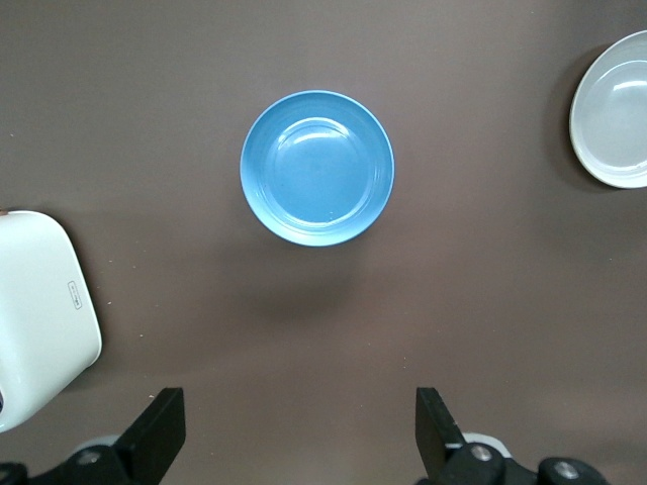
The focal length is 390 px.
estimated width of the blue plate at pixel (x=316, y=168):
199 millimeters
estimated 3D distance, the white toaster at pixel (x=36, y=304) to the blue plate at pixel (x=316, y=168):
368 millimeters
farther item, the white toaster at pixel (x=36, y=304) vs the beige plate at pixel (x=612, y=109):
the beige plate
